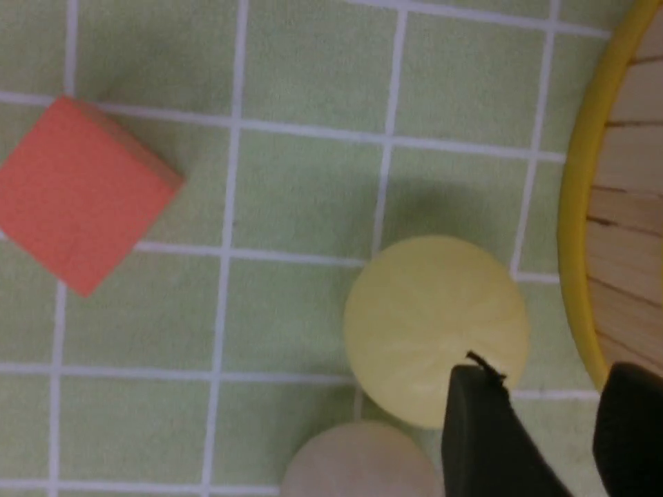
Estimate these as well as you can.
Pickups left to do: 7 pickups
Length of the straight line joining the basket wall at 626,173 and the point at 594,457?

About 4 inches.

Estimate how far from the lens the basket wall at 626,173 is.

About 7 inches.

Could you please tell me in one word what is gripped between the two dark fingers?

Nothing

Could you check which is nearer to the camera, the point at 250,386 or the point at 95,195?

The point at 95,195.

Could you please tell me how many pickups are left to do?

There are 7 pickups left to do.

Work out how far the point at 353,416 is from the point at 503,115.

About 4 inches.

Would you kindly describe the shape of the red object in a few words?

A block with square-looking faces

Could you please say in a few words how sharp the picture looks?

Soft and slightly blurry

